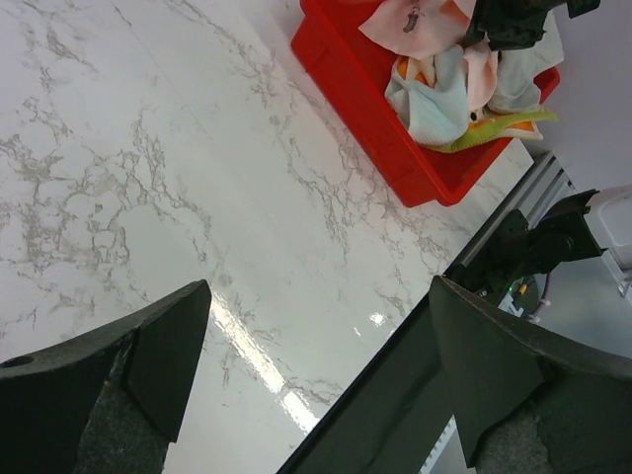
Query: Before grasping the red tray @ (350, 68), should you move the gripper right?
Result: Yes
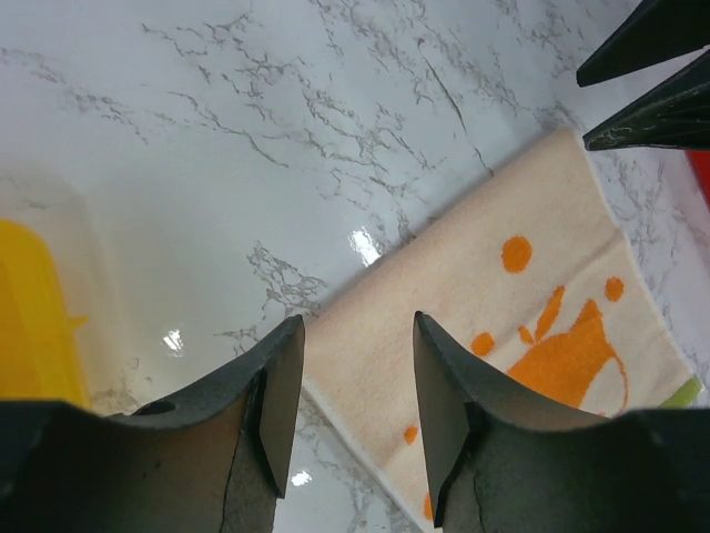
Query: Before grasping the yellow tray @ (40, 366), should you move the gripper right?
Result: No
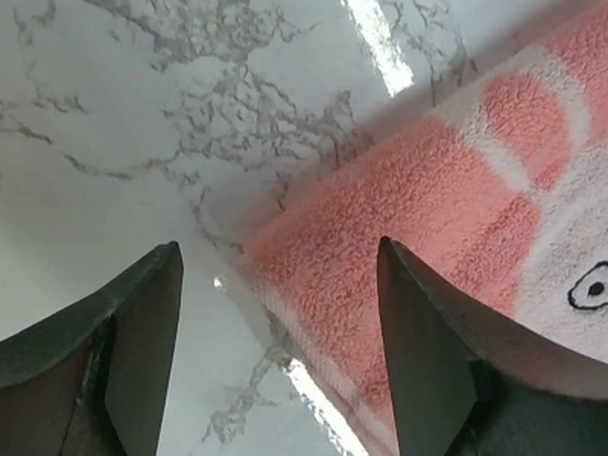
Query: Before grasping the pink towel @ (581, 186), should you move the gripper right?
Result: Yes
